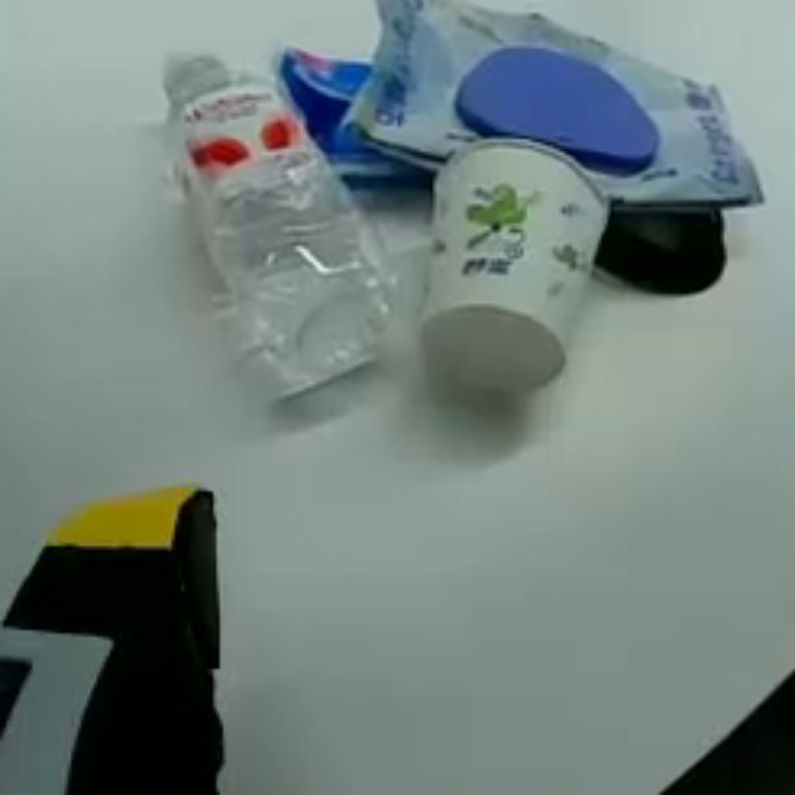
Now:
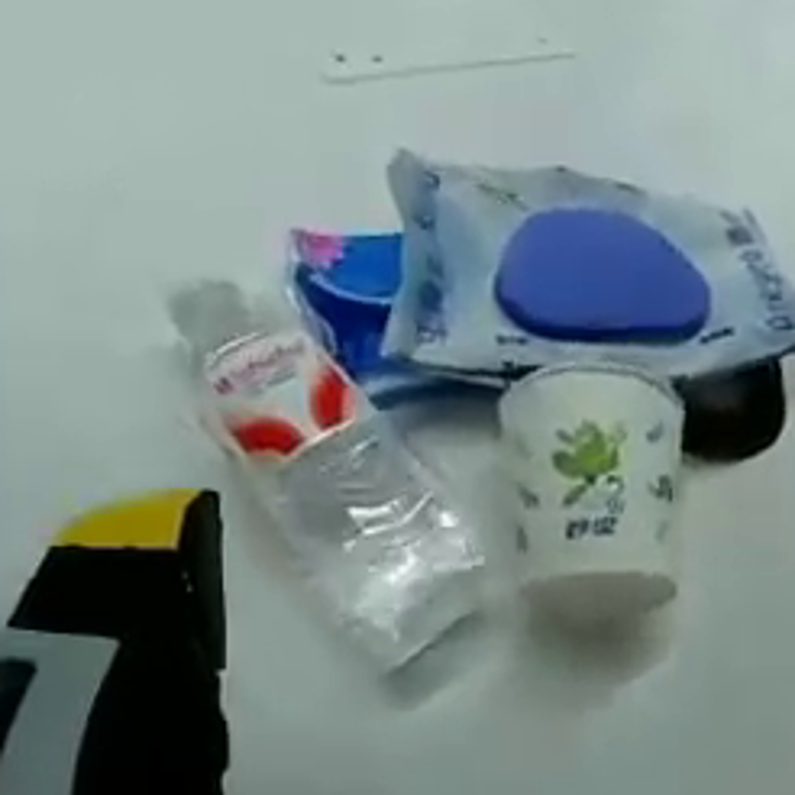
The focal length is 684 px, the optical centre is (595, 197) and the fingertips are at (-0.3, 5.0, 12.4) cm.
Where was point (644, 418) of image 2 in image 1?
[562, 195]
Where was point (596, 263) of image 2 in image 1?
[554, 93]
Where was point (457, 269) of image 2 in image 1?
[424, 74]
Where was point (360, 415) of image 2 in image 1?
[305, 147]
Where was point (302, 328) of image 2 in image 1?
[274, 92]
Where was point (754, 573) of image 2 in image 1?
[662, 389]
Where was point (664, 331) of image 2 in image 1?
[608, 160]
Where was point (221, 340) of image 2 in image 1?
[201, 93]
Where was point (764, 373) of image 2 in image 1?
[704, 221]
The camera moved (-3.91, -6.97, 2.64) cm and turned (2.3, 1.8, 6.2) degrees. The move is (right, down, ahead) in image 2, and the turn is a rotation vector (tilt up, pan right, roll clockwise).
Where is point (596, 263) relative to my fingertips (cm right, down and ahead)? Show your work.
In image 1: (554, 93)
Lens distortion: small
Without the rotation = (554, 93) rotated by (-2.3, -1.8, -6.2) degrees = (523, 127)
Parallax in y = 127 − 263 = -136 px
Pixels from centre = 127 − 197 = -70 px
Depth = (focal length × move down − pixels from centre × move ahead) / parallax = (684 × (-6.97) − (-70) × 2.64) / (-136) = (-4767.48 − (-184.8)) / (-136) = -4582.68 / (-136) = 33.7 cm
Right of the camera = (x − centre x) × depth / focal length = (596 − 595) × 33.7 / 684 = 0.0 cm
Down from the camera = (y − centre y) × depth / focal length = (263 − 197) × 33.7 / 684 = 3.3 cm
Offset = (right, down, depth) − fingertips = (0.0, 3.3, 33.7) − (-0.3, 5.0, 12.4) = (0.3, -1.7, 21.3) cm
Would closing now pinch that exact spot? no
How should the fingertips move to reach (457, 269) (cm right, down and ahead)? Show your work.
In image 1: (424, 74)
Lens distortion: small
Without the rotation = (424, 74) rotated by (-2.3, -1.8, -6.2) degrees = (391, 122)
Parallax in y = 122 − 269 = -147 px
Pixels from centre = 122 − 197 = -75 px
Depth = (focal length × move down − pixels from centre × move ahead) / parallax = (684 × (-6.97) − (-75) × 2.64) / (-147) = (-4767.48 − (-198)) / (-147) = -4569.48 / (-147) = 31.1 cm
Right of the camera = (x − centre x) × depth / focal length = (457 − 595) × 31.1 / 684 = -6.3 cm
Down from the camera = (y − centre y) × depth / focal length = (269 − 197) × 31.1 / 684 = 3.3 cm
Offset = (right, down, depth) − fingertips = (-6.3, 3.3, 31.1) − (-0.3, 5.0, 12.4) = (-6.0, -1.7, 18.7) cm
Would closing now pinch that exact spot? no
